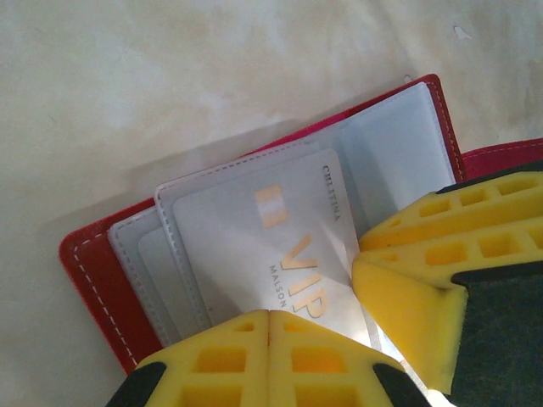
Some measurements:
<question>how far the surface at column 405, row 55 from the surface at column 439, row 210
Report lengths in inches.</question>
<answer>My estimate is 2.9 inches.</answer>
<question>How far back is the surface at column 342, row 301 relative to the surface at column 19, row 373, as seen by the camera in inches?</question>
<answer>1.4 inches more distance.</answer>
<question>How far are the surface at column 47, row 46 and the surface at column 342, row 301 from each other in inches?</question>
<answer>About 4.3 inches.</answer>
